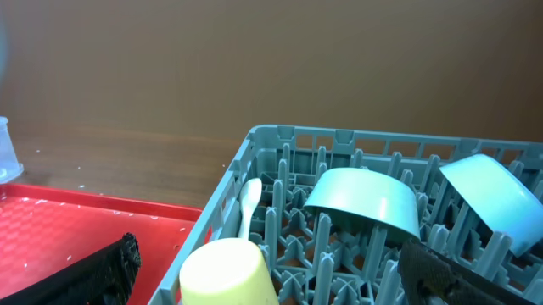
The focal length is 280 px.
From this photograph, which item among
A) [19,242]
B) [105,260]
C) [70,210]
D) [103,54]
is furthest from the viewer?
[103,54]

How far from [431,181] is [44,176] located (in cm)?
65.3

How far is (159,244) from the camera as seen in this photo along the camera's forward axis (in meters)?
0.346

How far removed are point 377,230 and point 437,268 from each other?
19.7cm

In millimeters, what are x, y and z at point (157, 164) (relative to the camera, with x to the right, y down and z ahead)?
(-221, 26, 543)

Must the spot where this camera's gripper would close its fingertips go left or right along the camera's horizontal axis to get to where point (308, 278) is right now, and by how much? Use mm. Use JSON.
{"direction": "right", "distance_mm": 41}

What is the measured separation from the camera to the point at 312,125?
0.618 metres

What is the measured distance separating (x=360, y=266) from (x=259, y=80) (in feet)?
1.387

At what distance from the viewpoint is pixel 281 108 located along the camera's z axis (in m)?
0.614

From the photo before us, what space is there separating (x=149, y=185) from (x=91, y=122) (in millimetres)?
383

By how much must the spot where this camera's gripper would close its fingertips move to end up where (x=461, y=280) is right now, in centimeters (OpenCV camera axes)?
(4.7, -0.4, -2.9)

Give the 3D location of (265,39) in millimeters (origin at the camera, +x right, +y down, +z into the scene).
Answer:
(-6, -229, 559)

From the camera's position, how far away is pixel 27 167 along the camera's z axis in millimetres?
526

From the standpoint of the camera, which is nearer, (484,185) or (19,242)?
(484,185)

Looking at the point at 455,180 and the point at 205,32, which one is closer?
the point at 455,180

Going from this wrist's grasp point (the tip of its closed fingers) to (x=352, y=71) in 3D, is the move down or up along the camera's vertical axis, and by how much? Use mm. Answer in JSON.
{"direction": "up", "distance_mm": 197}

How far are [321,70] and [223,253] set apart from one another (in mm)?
467

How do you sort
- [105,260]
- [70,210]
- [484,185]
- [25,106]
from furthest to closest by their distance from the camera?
[25,106] → [70,210] → [484,185] → [105,260]

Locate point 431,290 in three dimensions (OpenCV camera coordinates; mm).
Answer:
(47, 40, 78)

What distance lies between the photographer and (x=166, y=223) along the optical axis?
1.249 feet

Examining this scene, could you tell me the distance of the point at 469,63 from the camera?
0.515m

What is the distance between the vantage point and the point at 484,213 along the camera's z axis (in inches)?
10.22

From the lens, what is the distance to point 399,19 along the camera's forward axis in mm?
503

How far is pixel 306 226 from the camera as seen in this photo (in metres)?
0.358

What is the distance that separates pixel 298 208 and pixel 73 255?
11.31 inches

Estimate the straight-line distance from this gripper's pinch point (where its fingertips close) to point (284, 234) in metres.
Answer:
0.270

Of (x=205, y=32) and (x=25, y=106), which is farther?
(x=25, y=106)
